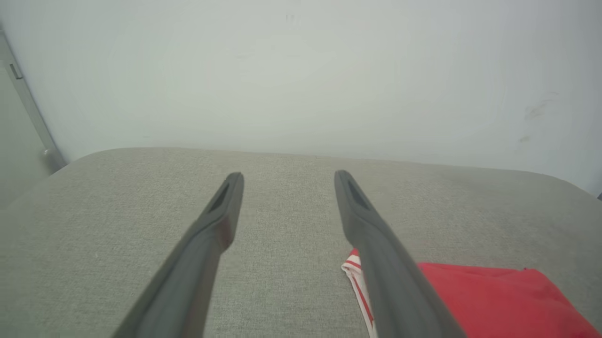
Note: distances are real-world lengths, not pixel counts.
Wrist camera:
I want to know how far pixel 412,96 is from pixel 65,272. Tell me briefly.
Straight line: 71.5cm.

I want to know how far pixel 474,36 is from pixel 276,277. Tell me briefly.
Straight line: 67.6cm.

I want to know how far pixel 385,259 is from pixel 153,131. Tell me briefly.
Straight line: 72.7cm.

